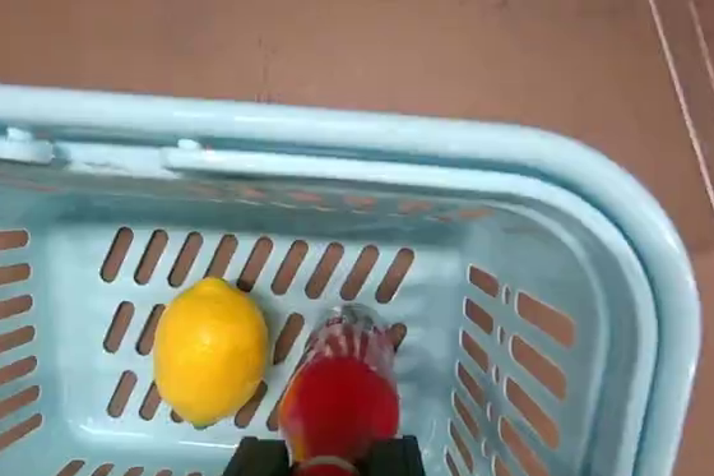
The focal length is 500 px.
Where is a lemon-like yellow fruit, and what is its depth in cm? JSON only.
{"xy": [211, 345], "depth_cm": 26.3}
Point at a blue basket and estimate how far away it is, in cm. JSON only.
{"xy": [528, 272], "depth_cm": 19.0}
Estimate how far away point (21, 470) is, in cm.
28.8
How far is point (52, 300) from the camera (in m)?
0.308
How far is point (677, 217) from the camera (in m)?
0.295
